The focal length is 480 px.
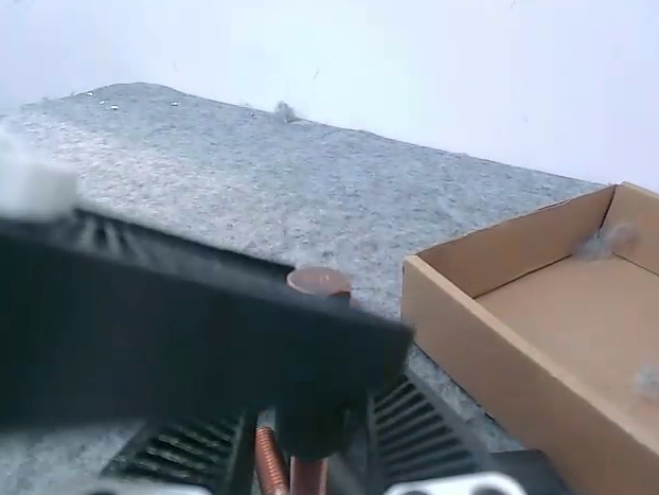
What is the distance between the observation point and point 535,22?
0.367 m

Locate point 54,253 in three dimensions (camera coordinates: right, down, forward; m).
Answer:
(-0.032, 0.001, 0.057)

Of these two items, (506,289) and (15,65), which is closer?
(506,289)

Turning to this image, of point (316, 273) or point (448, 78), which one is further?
point (448, 78)

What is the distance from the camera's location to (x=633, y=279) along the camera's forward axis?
25.6cm

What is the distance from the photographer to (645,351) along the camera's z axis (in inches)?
8.26

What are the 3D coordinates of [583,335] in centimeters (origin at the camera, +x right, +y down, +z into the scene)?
(11.8, 4.1, 21.9)

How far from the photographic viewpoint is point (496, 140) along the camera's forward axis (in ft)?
1.383

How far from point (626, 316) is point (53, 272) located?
0.820ft

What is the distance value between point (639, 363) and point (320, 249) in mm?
170

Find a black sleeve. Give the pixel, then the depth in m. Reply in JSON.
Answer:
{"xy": [310, 425], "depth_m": 0.113}

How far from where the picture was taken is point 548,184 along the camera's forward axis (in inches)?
15.11

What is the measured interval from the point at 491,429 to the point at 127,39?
0.667 meters

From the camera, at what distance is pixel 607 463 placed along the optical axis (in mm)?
137

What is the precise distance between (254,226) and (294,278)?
0.690 ft

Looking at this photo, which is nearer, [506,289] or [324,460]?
[324,460]

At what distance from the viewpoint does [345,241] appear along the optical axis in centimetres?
29.7

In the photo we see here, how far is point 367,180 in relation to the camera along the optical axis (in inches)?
15.03
